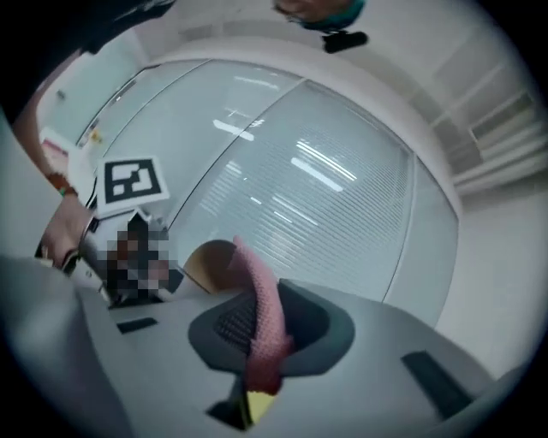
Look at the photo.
Query: Tell me the distance from the camera to the spot at <292, 171>. A rough figure will do. Don't use digits.
Result: five hundred fifty-seven millimetres
Query: From where this photo was taken, how far away is the spot at <302, 145>? A rough figure will do. Don't use digits.
Result: five hundred eighty-four millimetres
Query: From where this photo was taken, how far away is the spot at <242, 198>? A rough figure will do. Don't use digits.
Result: five hundred twenty-one millimetres
